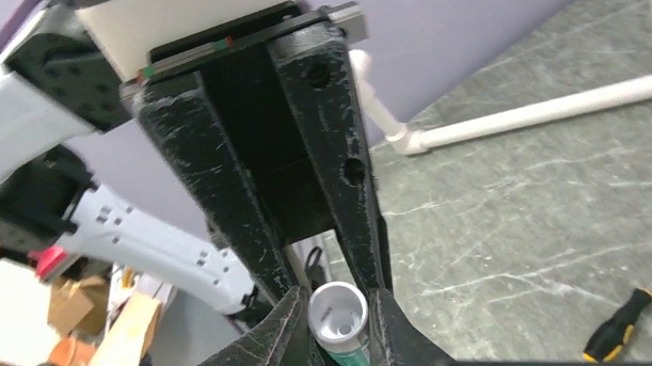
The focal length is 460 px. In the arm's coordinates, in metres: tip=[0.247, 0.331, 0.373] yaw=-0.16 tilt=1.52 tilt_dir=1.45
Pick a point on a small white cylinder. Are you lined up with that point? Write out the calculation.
Small white cylinder: at (338, 309)
Where the gripper would land if lowered straight down: (343, 297)
Error right in the picture ≈ 0.000 m
Error up in the picture ≈ -0.005 m
Picture right, in the arm's axes = (cos(yaw), sin(yaw)) = (cos(-0.16), sin(-0.16)) = (0.987, -0.159)
Picture up, in the arm's axes = (-sin(yaw), cos(yaw)) = (0.159, 0.987)
Move = error right * picture right + error up * picture up = 0.000 * (0.987, -0.159) + (-0.005) * (0.159, 0.987) = (-0.001, -0.005) m
Target = tip + move = (0.247, 0.331) + (-0.001, -0.005) = (0.246, 0.326) m
Length of the move = sqrt((-0.001)^2 + (-0.005)^2) = 0.005 m
Lined up (within 0.02 m)? 0.005 < 0.02, so yes
